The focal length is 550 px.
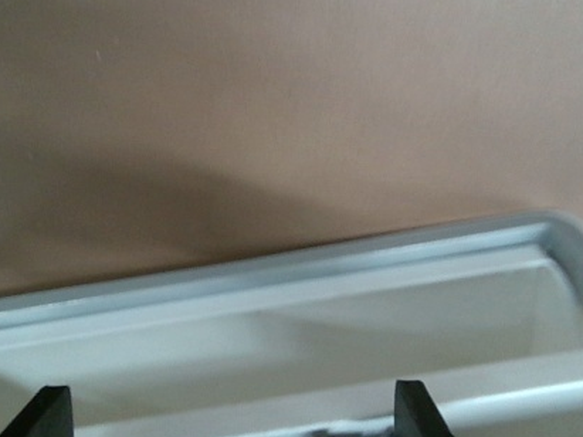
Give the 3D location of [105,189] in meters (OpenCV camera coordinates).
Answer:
(-0.074, -0.012, 0.217)

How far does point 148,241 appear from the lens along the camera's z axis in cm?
23.2

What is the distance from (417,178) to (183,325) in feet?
0.363

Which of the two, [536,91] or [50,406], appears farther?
[536,91]

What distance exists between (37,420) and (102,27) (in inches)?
4.93

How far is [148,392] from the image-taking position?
0.232 m

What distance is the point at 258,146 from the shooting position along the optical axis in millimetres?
212

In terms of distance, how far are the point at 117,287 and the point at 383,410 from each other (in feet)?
0.415

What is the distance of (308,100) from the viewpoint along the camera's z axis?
20.2cm

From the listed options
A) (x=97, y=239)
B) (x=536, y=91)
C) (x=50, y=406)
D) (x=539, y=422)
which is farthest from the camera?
(x=97, y=239)

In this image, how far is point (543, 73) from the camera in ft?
0.665

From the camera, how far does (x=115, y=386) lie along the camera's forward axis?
0.230 metres

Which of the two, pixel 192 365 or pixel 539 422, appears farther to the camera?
pixel 192 365

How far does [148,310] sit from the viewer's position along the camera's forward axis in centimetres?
22.3

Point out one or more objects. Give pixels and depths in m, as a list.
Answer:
- drawer (281, 339): 0.223 m

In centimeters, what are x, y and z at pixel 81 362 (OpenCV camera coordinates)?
(-8.5, 5.8, 22.3)

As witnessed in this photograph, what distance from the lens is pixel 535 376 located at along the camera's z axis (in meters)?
0.160

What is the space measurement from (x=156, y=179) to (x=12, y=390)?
0.108 meters
